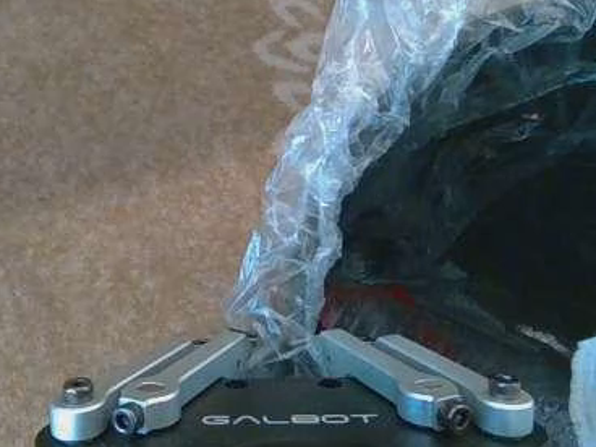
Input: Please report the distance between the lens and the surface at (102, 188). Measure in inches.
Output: 18.4 in from the camera.
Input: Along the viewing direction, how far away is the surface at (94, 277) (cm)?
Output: Around 44.2 cm.
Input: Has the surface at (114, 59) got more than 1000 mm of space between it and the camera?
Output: no
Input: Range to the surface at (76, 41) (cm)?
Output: I'd estimate 50.5 cm.
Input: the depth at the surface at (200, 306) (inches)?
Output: Close to 18.1 in.
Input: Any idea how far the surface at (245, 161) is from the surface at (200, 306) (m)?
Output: Just about 0.126 m.
